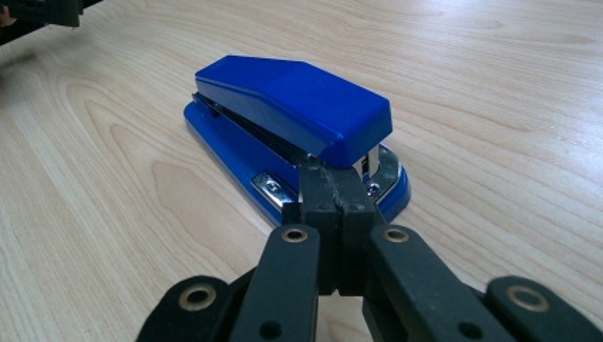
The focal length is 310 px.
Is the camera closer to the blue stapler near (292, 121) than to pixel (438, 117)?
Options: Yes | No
Yes

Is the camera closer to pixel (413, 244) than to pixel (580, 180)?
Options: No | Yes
Yes

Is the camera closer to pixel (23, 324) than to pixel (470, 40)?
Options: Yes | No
Yes

